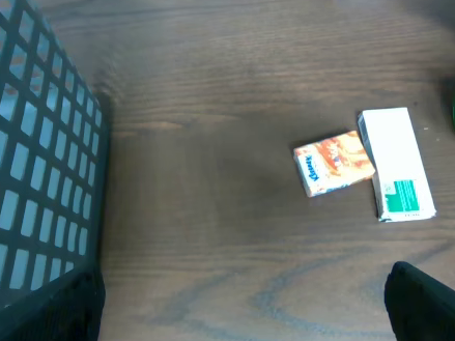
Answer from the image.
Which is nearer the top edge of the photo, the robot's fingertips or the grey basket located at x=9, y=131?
The grey basket located at x=9, y=131 is nearer the top of the photo than the robot's fingertips.
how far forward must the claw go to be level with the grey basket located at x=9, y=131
151 mm along the approach axis.
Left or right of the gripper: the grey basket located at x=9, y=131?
The grey basket located at x=9, y=131? left.
